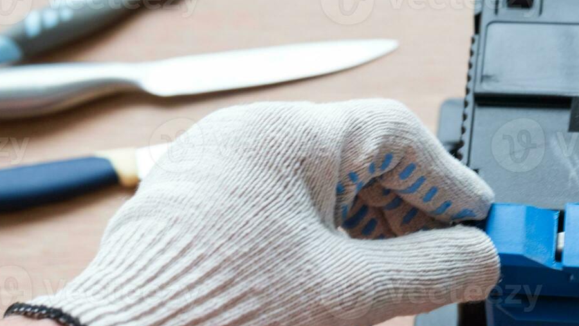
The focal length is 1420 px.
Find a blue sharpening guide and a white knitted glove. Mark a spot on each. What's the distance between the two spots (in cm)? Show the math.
Blue sharpening guide: at (568, 292), depth ≈ 55.6 cm
White knitted glove: at (273, 251), depth ≈ 53.7 cm
Gap across the image ≈ 11.5 cm
Depth gap = 55.6 - 53.7 = 1.9 cm
Distance = √(gap across the image² + depth gap²) = √(11.5² + 1.9²) = 11.7 cm
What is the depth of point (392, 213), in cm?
59.1
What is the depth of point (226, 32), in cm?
77.0
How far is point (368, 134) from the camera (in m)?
0.556
